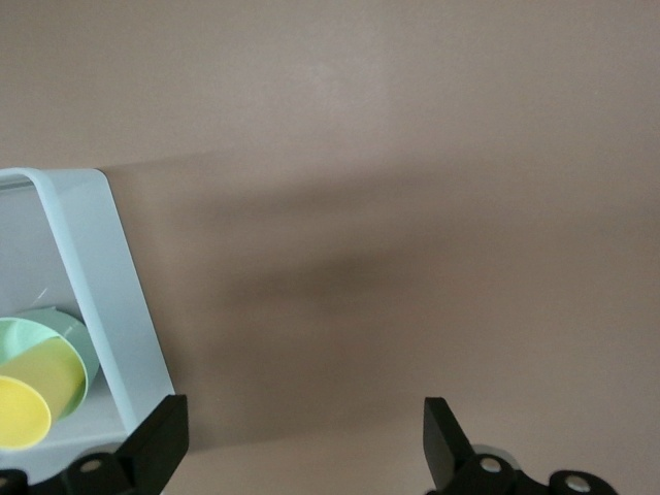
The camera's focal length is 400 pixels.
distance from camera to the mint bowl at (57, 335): 15.5 inches
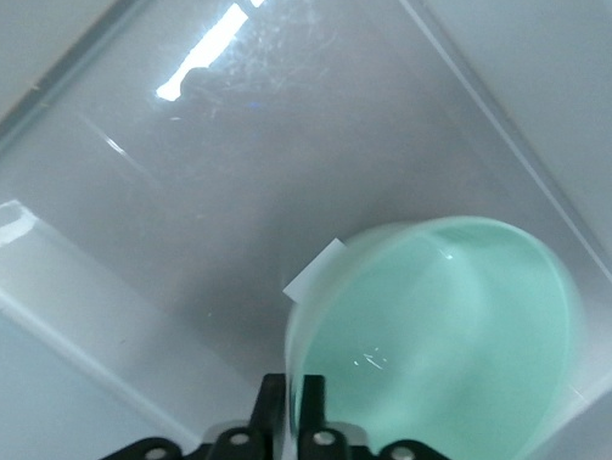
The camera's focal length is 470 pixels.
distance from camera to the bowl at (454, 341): 8.6 inches
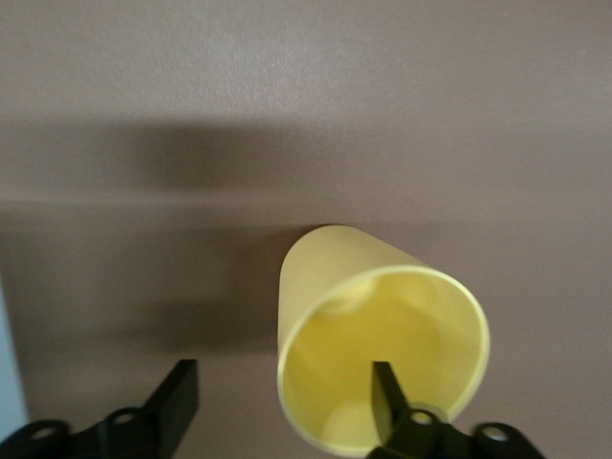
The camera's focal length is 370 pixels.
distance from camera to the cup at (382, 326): 7.4 inches
